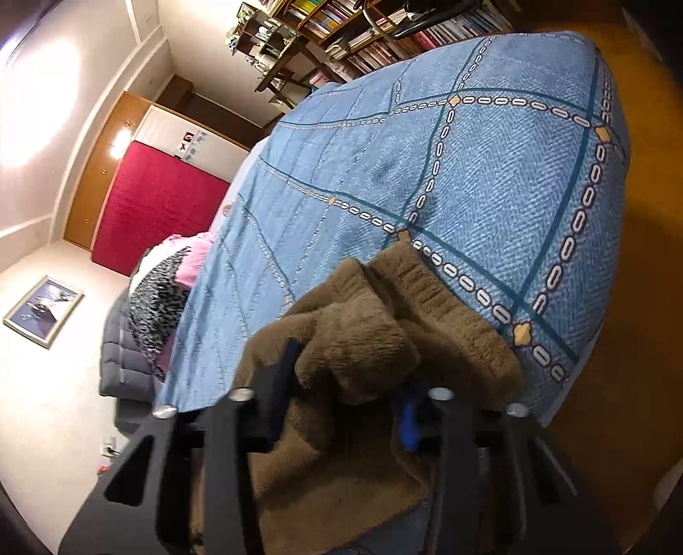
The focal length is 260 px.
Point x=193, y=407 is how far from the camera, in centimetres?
57.9 centimetres
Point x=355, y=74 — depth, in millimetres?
1936 millimetres
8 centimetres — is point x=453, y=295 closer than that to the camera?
no
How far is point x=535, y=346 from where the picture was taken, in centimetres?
9.9 centimetres
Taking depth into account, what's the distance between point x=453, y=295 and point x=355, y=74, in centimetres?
264.6 centimetres
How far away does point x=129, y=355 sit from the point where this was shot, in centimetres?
143.0 centimetres
